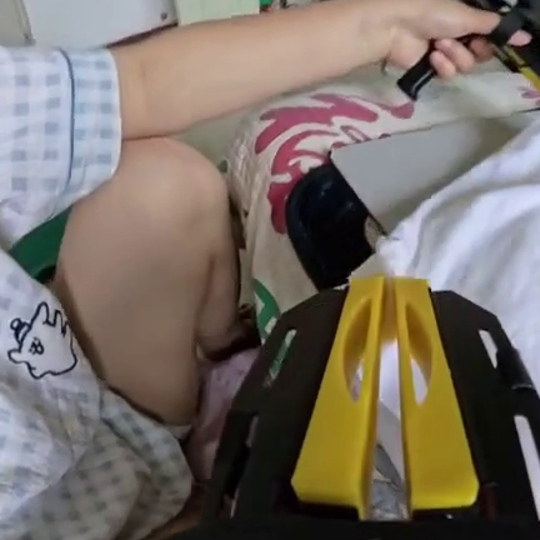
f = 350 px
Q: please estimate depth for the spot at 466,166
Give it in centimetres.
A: 30.2
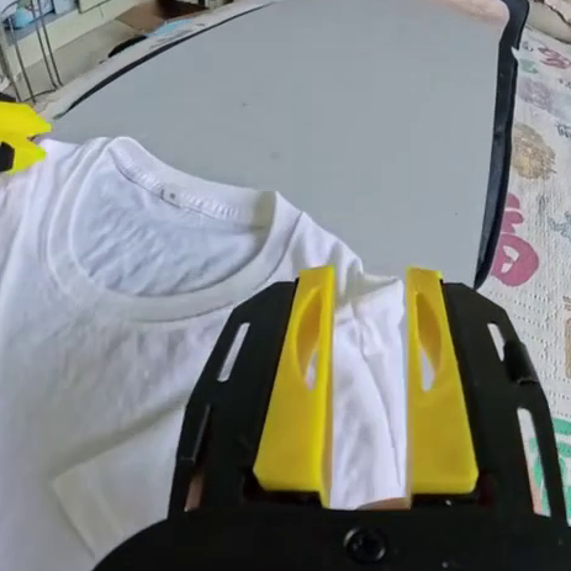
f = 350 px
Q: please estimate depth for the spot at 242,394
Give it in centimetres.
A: 8.0
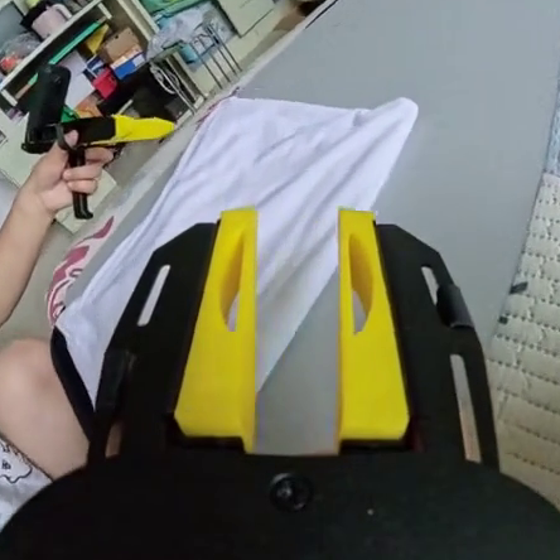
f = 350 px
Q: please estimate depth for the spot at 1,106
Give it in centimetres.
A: 159.9
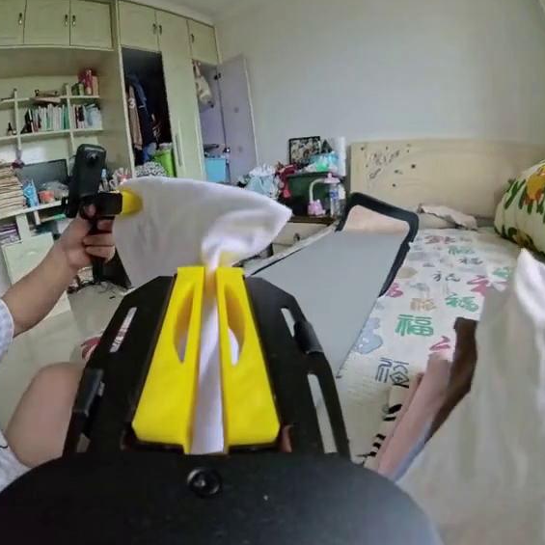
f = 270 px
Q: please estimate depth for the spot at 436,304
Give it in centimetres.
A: 80.0
